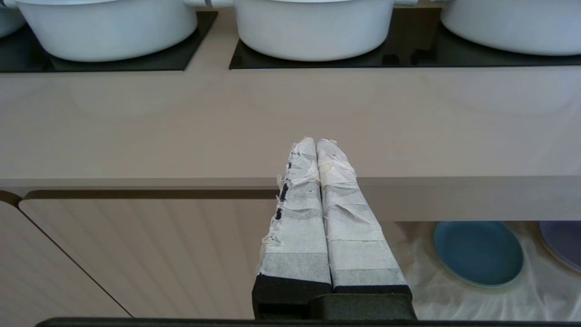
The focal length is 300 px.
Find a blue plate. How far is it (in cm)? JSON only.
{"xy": [478, 251], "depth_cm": 71.0}
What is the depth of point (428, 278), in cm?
68.4
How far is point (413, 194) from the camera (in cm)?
34.7
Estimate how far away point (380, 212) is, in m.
0.373
